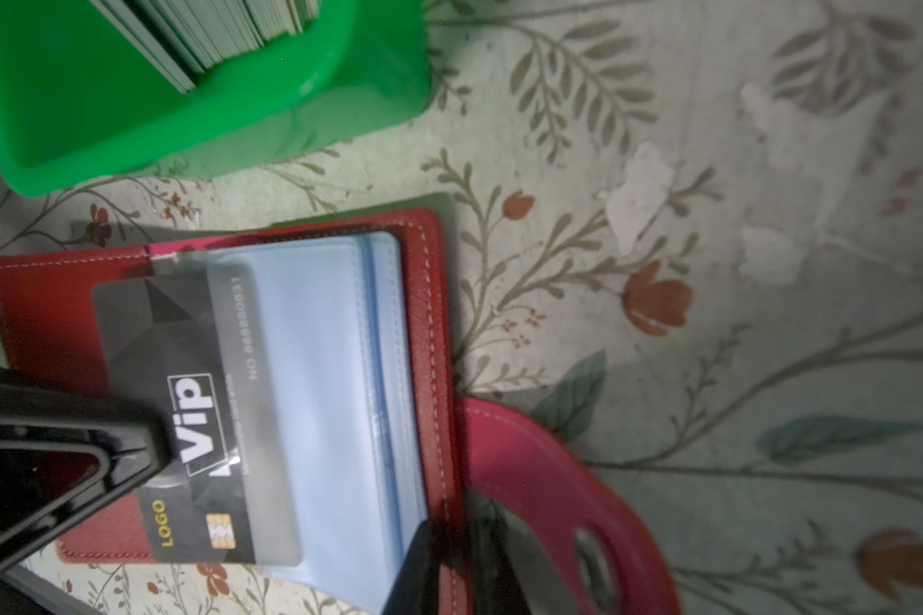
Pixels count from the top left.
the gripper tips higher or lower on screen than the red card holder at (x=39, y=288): Lower.
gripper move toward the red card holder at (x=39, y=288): Left: 0.136 m, up: 0.043 m, forward: 0.055 m.
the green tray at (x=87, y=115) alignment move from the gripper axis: Left: 0.088 m, up: 0.090 m.
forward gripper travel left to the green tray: 0.041 m.
